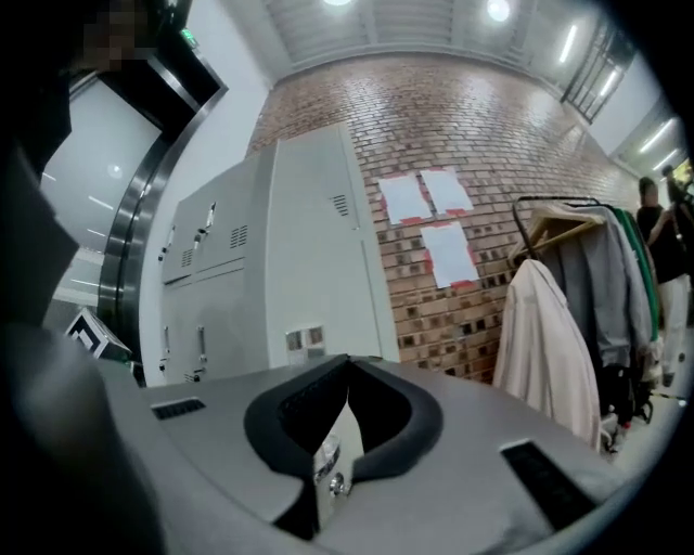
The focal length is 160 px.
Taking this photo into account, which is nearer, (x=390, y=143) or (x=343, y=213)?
(x=343, y=213)

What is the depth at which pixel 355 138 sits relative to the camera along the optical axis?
0.93 m

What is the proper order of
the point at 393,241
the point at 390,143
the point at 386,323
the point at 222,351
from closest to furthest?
the point at 386,323
the point at 222,351
the point at 393,241
the point at 390,143

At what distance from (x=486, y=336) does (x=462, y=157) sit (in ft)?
3.25

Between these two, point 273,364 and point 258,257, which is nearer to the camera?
point 273,364

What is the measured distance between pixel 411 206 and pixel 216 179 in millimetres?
935

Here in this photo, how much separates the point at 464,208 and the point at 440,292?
1.463 feet

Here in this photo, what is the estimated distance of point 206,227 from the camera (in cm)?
49.7

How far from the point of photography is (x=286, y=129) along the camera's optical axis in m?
1.15

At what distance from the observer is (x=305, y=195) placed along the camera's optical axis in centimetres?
40.3

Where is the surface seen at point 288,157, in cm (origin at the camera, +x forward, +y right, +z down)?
(45.6, -19.6, -39.5)

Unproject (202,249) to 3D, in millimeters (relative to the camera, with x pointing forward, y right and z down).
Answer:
(479, -533, -98)

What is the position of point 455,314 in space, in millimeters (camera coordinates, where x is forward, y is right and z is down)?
(602, 450, 160)

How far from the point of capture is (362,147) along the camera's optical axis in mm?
892

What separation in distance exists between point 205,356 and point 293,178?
61.9 centimetres

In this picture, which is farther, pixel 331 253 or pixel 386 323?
pixel 331 253

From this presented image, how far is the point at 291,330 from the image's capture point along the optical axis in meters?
0.34

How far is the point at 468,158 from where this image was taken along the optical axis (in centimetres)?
72.3

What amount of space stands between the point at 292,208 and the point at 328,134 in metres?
0.30

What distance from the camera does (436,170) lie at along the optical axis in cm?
75.1

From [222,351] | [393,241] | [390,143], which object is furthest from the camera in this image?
[390,143]

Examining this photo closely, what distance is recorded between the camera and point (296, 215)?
1.302 ft

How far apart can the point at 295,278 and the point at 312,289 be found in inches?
2.09
